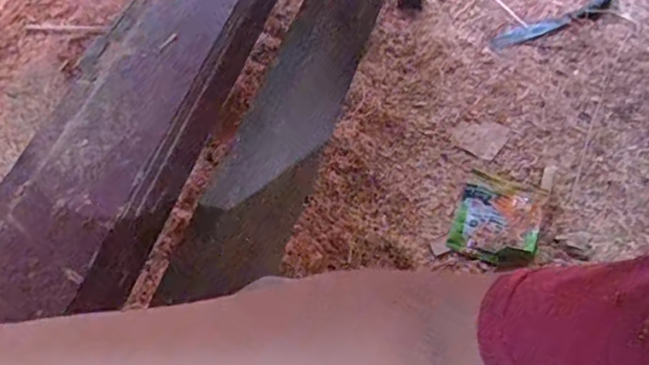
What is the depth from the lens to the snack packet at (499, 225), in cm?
102.0
